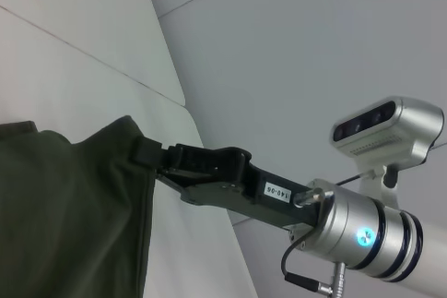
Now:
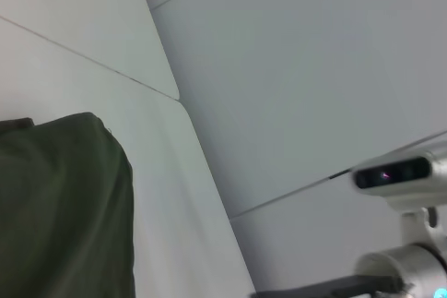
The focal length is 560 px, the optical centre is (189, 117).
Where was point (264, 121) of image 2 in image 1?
[269, 128]
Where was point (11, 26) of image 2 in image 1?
[25, 24]
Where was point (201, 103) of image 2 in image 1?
[206, 110]
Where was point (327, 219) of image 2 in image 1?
hidden
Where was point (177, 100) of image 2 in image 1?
[183, 106]
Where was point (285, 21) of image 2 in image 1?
[291, 30]
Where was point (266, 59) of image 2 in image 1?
[272, 67]
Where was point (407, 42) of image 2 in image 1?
[412, 52]
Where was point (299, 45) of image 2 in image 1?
[305, 54]
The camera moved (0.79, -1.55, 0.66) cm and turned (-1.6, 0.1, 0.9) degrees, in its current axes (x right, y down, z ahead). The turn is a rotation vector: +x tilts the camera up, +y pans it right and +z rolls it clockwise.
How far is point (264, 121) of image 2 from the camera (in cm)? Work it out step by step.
Same point in image 1: (269, 128)
Lens distortion: small
Without the rotation = (269, 128) rotated by (1.6, -0.1, -0.9) degrees = (268, 111)
Parallax in y = 111 - 121 = -10 px
Pixels from centre = 111 - 117 = -6 px
Depth = (focal length * move down - pixels from centre * move ahead) / parallax = (560 * (-1.55) - (-6) * 0.66) / (-10) = (-868 - (-3.96)) / (-10) = -864.04 / (-10) = 86.4 cm
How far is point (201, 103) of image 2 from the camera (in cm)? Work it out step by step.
Same point in image 1: (206, 110)
Lens distortion: small
Without the rotation = (206, 110) rotated by (1.6, -0.1, -0.9) degrees = (205, 94)
Parallax in y = 94 - 103 = -9 px, too small to triangulate
Depth ~ 90.5 cm
